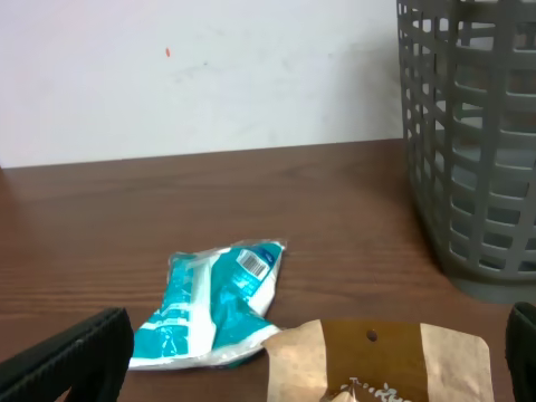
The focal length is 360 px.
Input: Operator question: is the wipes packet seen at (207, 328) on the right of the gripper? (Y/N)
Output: N
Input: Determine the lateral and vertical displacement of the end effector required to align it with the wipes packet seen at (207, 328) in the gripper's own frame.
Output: left by 6.8 centimeters, down by 12.4 centimeters
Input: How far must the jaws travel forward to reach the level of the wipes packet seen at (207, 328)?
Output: 12.2 centimeters
